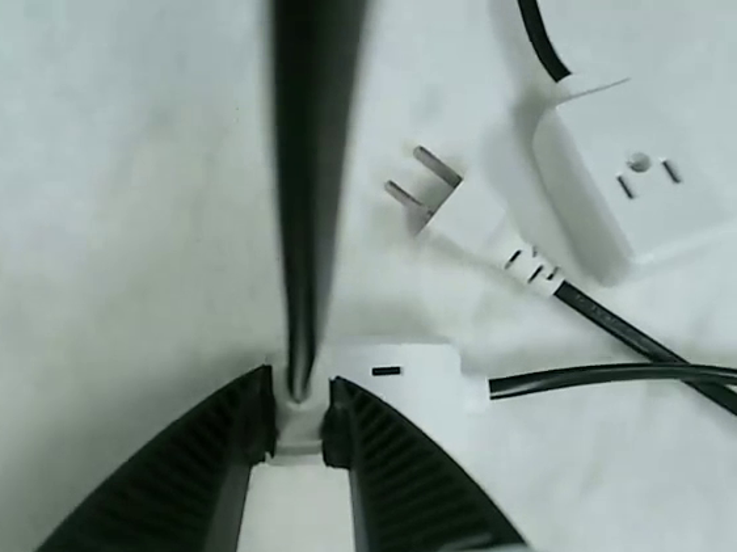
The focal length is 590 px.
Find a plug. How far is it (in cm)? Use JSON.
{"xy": [636, 206], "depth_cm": 14.2}
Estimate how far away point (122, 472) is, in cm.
9.6
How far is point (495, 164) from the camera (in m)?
0.165
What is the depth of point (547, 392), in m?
0.154
